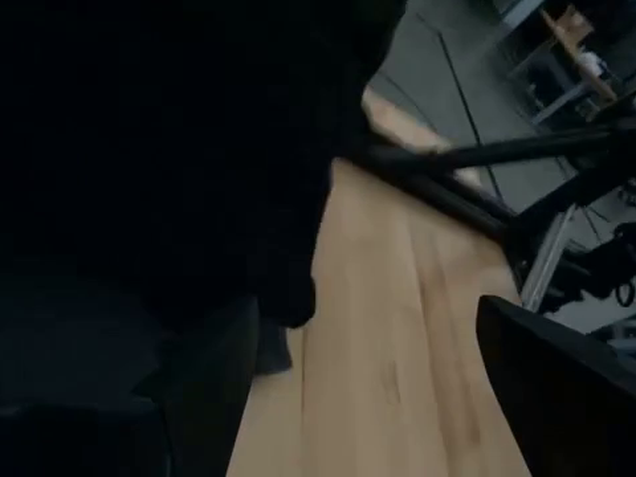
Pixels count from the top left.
1. What's the depth of the dark charcoal garment @ column 133, row 126 in this frame? (Unit: mm)
165
2. If the gripper were to line up with the dark charcoal garment @ column 133, row 126, would it shift left or right?
left
